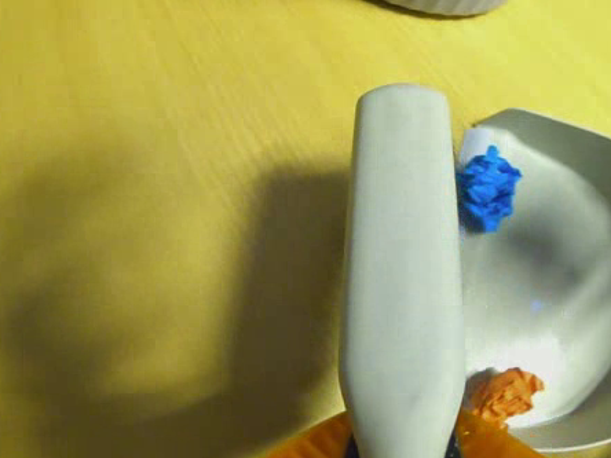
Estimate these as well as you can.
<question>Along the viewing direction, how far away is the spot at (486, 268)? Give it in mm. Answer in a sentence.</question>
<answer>Looking through the camera, the spot at (486, 268) is about 204 millimeters away.</answer>
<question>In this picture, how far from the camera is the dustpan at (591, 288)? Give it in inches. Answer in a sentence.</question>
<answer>The dustpan at (591, 288) is at a depth of 7.9 inches.</answer>
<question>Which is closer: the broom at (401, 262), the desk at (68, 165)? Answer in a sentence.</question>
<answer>Depth-wise, of the broom at (401, 262) and the desk at (68, 165), the nearer is the broom.</answer>
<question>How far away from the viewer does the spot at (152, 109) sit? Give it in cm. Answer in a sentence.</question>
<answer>From the viewpoint of this photo, the spot at (152, 109) is 23.5 centimeters away.</answer>
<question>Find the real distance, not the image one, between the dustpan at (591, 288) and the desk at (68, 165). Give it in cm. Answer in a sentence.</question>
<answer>The dustpan at (591, 288) and the desk at (68, 165) sit about 30.1 centimeters from each other.</answer>
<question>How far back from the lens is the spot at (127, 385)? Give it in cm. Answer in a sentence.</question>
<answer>From the viewpoint of this photo, the spot at (127, 385) is 19.6 centimeters away.</answer>
